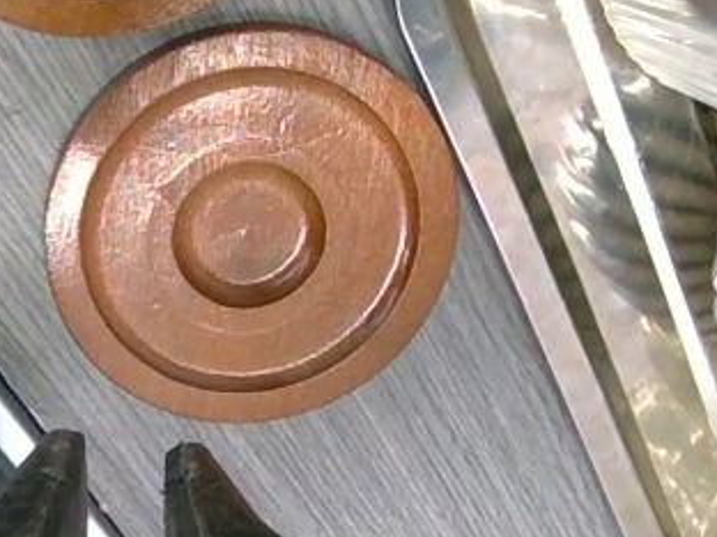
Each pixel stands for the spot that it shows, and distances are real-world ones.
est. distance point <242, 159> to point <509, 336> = 99 millimeters
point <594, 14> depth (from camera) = 271 millimeters
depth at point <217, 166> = 256 millimeters
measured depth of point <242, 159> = 257 millimeters
